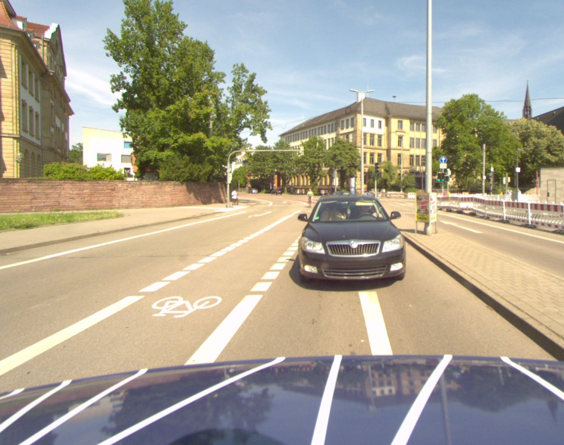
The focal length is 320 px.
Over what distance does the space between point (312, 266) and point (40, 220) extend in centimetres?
1705

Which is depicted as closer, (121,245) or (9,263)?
(9,263)

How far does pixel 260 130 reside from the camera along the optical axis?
3507 centimetres

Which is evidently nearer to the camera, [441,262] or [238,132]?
[441,262]

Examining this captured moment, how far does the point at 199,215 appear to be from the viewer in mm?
22506

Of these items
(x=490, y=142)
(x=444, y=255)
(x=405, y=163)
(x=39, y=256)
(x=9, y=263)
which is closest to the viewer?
(x=444, y=255)

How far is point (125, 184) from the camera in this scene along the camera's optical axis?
90.7ft

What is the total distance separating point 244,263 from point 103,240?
25.1ft

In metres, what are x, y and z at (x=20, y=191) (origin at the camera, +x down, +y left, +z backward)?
(-2.12, 15.88, -23.53)

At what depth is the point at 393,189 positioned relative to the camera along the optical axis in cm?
6577

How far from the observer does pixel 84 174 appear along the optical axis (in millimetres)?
25706

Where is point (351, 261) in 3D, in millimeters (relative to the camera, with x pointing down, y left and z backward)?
(560, -1036, -4619)

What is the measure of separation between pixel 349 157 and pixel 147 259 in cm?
5872

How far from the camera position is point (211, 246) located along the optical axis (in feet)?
35.4

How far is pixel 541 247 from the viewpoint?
812 centimetres

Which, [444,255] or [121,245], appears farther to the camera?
[121,245]

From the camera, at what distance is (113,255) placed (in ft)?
33.1

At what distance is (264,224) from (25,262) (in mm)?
9053

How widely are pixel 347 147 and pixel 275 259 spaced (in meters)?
60.8

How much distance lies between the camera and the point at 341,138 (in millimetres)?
66948

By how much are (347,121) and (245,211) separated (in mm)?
56780

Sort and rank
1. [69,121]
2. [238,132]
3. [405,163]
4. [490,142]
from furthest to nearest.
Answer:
[405,163]
[69,121]
[490,142]
[238,132]

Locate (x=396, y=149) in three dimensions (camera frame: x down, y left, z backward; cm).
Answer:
(-1761, -2821, -7360)
